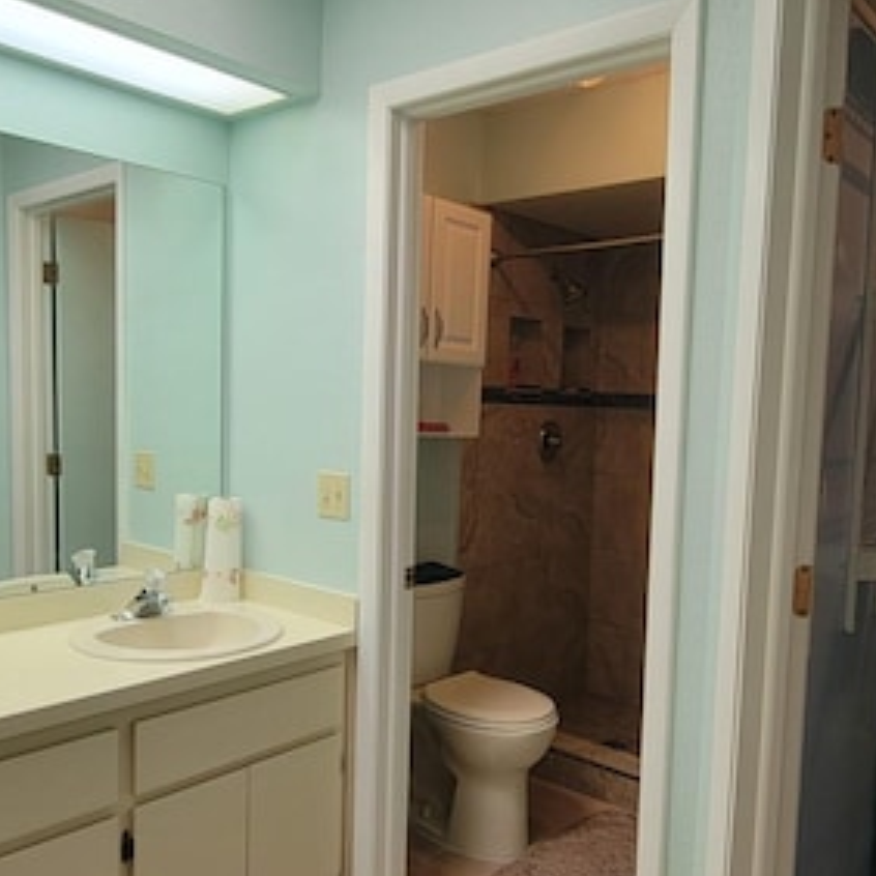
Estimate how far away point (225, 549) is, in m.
2.273
